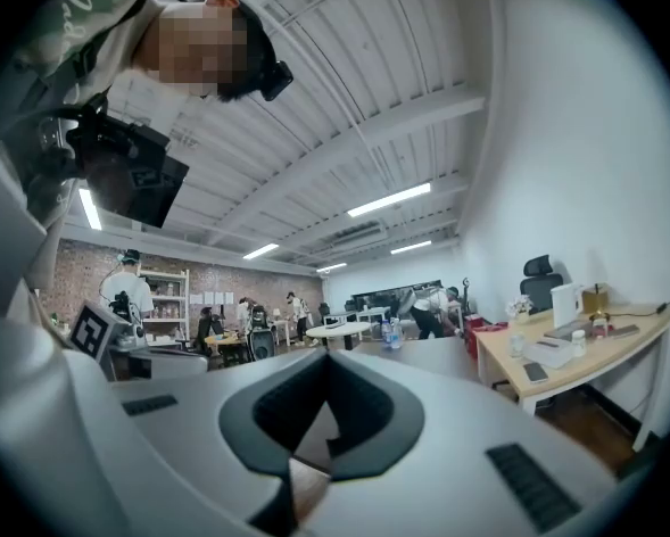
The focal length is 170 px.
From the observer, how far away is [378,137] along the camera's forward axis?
59.95 inches

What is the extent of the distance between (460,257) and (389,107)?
4.424m

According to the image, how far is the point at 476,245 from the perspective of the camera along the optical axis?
3.263 meters

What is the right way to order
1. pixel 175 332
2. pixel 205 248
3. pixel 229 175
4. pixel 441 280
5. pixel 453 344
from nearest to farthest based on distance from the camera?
pixel 453 344 < pixel 229 175 < pixel 175 332 < pixel 205 248 < pixel 441 280

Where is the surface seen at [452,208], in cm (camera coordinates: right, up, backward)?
(319.6, 160.1, -402.0)

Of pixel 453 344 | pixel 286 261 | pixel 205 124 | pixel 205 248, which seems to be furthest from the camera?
pixel 286 261

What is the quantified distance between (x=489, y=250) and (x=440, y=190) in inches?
58.50

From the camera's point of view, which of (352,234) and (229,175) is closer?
(229,175)

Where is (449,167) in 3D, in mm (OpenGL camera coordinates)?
(2061, 1776, -2468)

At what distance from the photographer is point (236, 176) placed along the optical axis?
2121 millimetres

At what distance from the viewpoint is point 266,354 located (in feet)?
7.018

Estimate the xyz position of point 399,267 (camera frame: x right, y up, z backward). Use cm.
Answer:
(191.2, 1.0, -490.1)

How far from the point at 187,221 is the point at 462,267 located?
22.275 ft

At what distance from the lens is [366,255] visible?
5.174 metres

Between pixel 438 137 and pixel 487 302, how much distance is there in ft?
11.600

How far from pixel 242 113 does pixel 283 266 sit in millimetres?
4452

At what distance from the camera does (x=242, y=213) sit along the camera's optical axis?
103.84 inches

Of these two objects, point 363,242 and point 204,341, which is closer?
point 204,341

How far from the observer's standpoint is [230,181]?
85.32 inches

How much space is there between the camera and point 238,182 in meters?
2.238

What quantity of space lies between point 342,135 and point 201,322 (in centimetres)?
345.8

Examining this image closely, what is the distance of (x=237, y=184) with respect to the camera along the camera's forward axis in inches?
89.84

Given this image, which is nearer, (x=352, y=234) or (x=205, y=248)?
(x=205, y=248)
